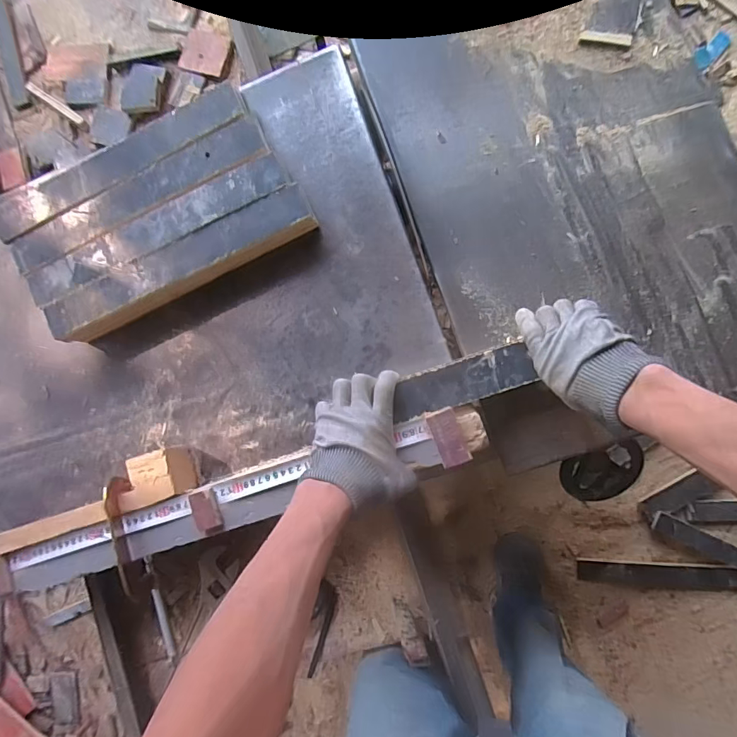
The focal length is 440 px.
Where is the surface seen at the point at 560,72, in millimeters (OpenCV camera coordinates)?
(241, -374, 560)

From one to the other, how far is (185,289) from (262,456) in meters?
0.24

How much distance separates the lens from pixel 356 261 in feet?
1.93

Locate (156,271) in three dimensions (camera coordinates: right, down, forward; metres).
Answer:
(-0.272, -0.125, 0.572)

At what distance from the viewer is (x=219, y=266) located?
56.7 centimetres

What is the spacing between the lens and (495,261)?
559mm

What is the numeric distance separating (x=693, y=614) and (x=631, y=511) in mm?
317

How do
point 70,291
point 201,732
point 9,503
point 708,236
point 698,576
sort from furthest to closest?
point 698,576 > point 9,503 > point 70,291 > point 708,236 > point 201,732

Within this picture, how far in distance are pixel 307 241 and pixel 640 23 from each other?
49.4 cm

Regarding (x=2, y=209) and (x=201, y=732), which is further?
(x=2, y=209)

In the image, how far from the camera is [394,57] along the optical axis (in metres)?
0.59

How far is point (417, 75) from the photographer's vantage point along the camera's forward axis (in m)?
0.58

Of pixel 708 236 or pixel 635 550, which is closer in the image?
pixel 708 236

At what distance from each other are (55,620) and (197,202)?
150.3 centimetres

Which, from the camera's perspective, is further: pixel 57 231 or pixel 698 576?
pixel 698 576

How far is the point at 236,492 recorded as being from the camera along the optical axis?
1.765ft

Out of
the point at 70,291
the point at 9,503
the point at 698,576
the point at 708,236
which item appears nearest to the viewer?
the point at 708,236

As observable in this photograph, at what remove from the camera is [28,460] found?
0.66 m

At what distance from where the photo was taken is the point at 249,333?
23.93 inches

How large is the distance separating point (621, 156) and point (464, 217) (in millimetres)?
201

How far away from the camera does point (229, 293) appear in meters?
0.63

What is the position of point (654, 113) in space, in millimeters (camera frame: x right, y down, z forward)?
(350, -312, 543)

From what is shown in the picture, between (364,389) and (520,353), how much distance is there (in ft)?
0.59
